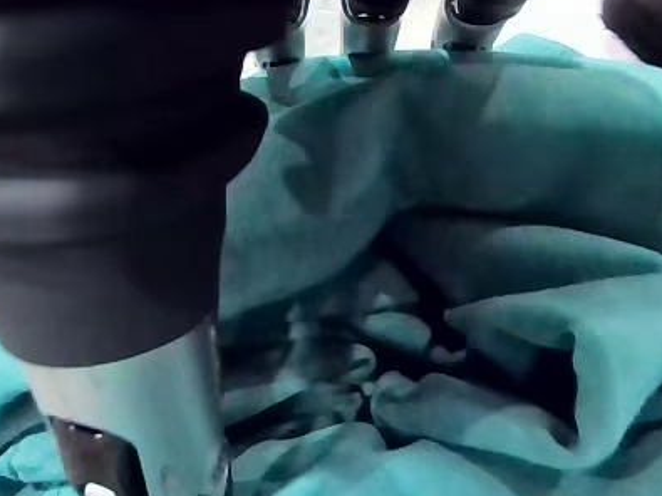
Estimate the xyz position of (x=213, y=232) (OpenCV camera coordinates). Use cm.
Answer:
(-1.5, -0.2, 6.4)

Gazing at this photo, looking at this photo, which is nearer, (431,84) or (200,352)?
(200,352)

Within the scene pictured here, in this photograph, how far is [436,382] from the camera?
10.0 centimetres

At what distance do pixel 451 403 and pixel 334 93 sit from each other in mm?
68

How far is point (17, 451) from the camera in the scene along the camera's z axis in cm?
10.1

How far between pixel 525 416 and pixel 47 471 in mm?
94

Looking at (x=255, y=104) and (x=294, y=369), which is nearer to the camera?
(x=255, y=104)

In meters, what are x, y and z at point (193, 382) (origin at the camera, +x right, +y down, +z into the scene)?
(-0.019, 0.018, 0.067)

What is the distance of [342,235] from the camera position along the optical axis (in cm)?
11.2

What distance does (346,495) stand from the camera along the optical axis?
0.270 ft

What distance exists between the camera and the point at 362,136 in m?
0.109

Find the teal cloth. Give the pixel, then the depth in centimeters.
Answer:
(602,341), 8.3 centimeters

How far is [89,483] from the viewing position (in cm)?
6.9

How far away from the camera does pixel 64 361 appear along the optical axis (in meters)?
0.061

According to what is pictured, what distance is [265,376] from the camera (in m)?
0.109

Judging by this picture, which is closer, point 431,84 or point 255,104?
point 255,104

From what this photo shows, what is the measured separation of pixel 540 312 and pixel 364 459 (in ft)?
0.135
